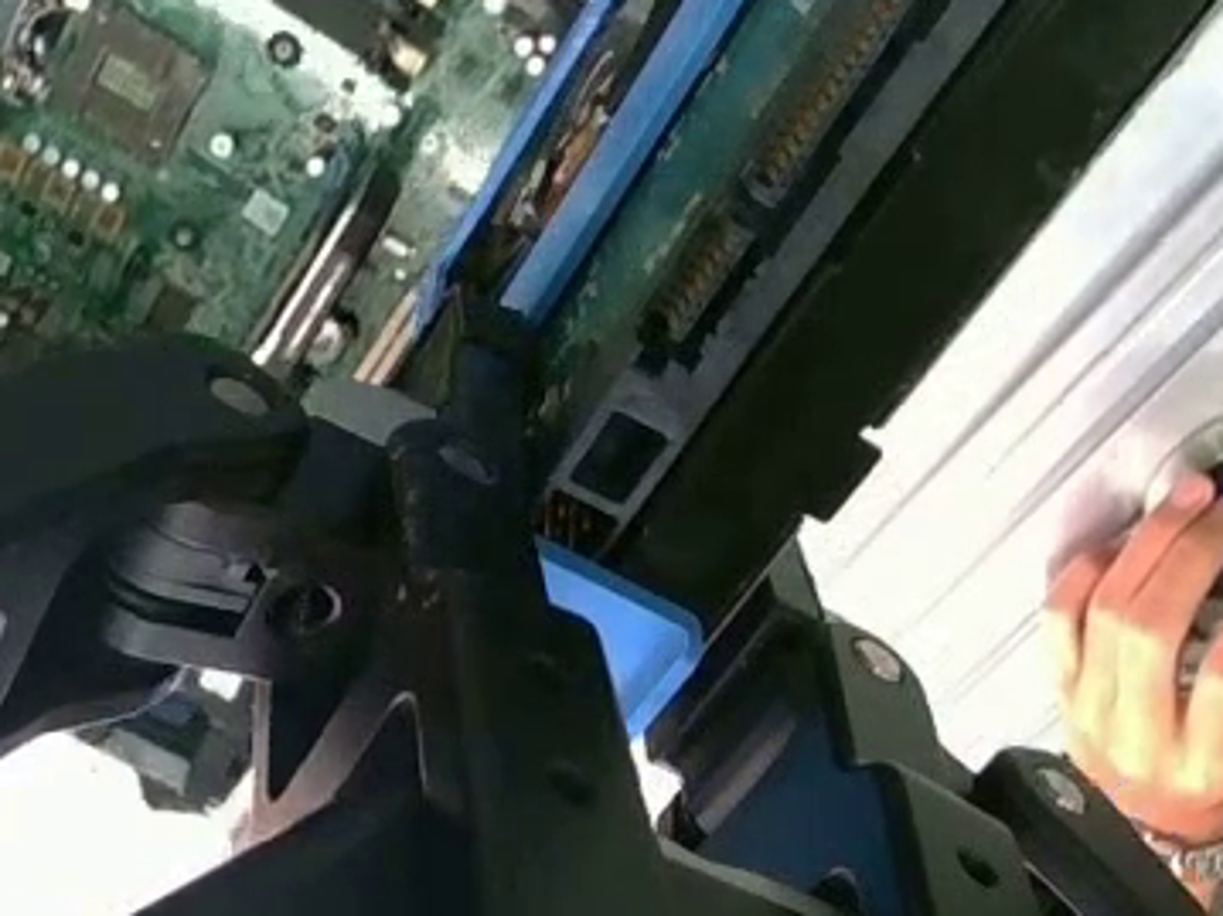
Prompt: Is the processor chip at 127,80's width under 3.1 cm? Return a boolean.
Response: False

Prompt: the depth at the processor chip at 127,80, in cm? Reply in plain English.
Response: The camera sees the processor chip at 127,80 at a depth of 43.7 cm.

